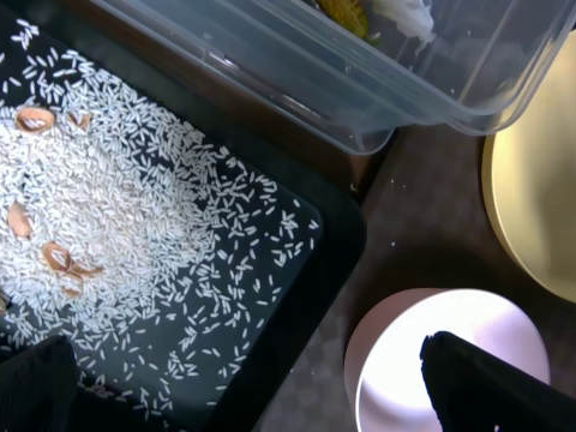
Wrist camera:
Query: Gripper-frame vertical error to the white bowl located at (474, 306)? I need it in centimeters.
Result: Shift 7.9 cm down.
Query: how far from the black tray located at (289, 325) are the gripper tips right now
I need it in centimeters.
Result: Looks like 14.7 cm.
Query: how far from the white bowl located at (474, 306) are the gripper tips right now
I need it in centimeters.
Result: Looks like 19.6 cm.
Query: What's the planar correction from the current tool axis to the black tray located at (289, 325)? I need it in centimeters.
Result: You'd move 2.7 cm right and 9.1 cm down.
